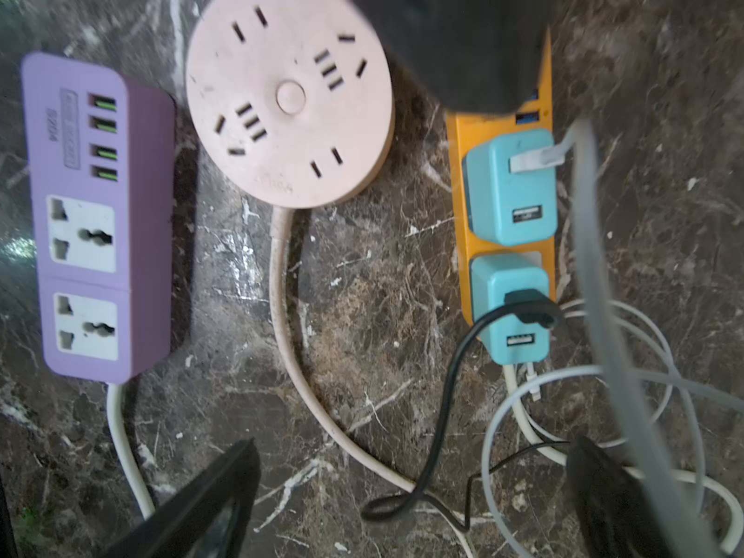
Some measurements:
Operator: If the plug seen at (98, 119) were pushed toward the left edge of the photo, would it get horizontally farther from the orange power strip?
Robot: yes
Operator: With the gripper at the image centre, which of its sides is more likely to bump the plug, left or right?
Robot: left
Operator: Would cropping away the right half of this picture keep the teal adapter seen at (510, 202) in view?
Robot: no
